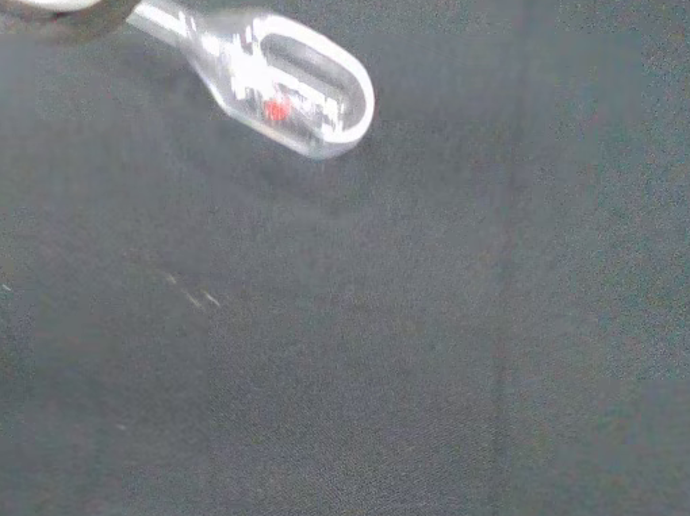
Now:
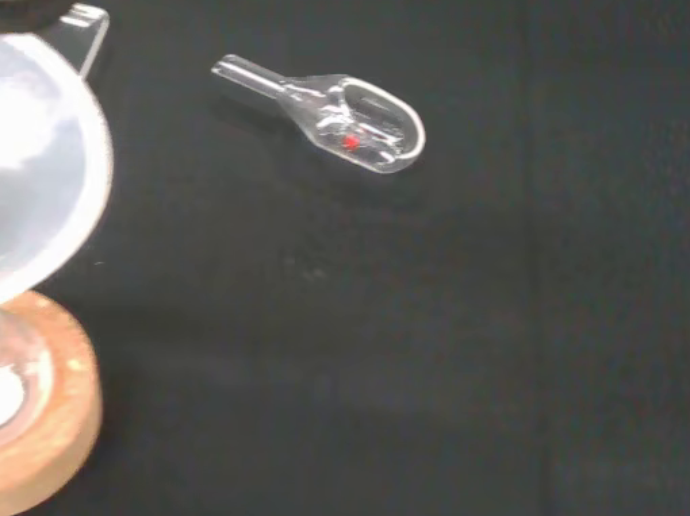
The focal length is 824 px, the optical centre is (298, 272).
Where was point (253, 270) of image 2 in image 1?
[120, 290]
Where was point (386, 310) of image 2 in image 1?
[298, 352]
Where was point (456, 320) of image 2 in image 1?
[393, 369]
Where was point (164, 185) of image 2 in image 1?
[10, 163]
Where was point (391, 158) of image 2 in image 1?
[329, 136]
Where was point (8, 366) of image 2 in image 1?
out of view
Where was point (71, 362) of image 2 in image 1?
out of view
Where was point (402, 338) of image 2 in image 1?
[316, 394]
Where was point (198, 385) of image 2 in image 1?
[19, 459]
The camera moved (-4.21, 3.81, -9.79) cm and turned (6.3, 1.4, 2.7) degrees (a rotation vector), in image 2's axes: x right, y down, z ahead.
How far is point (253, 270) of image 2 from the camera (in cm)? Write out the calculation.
Same point in image 1: (120, 290)
Lens distortion: small
Corrected for the turn = (120, 290) rotated by (-6.3, -1.4, -2.7) degrees = (100, 391)
Parallax in x = 100 − 253 = -153 px
Pixels from centre = 100 − 298 = -198 px
Depth = (focal length × move right − pixels from centre × move ahead) ÷ parallax = (824 × (-4.21) − (-198) × (-9.79)) ÷ (-153) = (-3469.04 − 1938.42) ÷ (-153) = -5407.46 ÷ (-153) = 35.3 cm
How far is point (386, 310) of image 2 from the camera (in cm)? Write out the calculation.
Same point in image 1: (298, 352)
Lens distortion: small
Corrected for the turn = (298, 352) rotated by (-6.3, -1.4, -2.7) degrees = (284, 445)
Parallax in y = 445 − 310 = 135 px
Pixels from centre = 445 − 272 = 173 px
Depth = (focal length × move down − pixels from centre × move ahead) ÷ parallax = (824 × 3.81 − 173 × (-9.79)) ÷ 135 = (3139.44 − (-1693.67)) ÷ 135 = 4833.11 ÷ 135 = 35.8 cm
